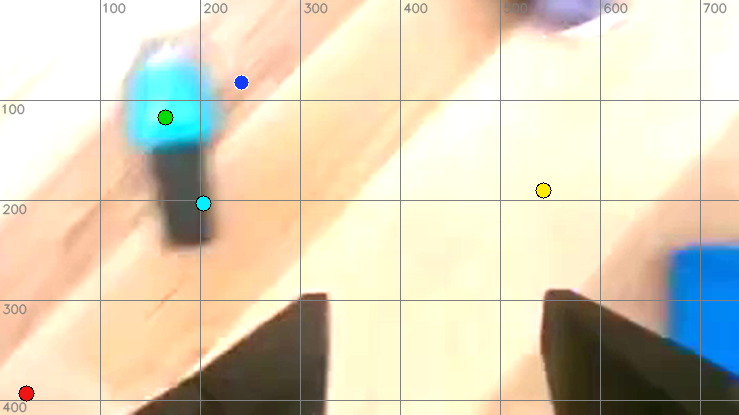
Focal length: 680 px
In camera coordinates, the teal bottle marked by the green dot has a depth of 20.0 cm.
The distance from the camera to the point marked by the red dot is 21.2 cm.
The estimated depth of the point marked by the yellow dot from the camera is 24.8 cm.
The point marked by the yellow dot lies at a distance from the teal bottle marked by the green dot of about 13.4 cm.
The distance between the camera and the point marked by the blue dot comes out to 21.7 cm.
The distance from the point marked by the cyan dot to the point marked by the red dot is 8.1 cm.
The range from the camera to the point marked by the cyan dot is 21.0 cm.
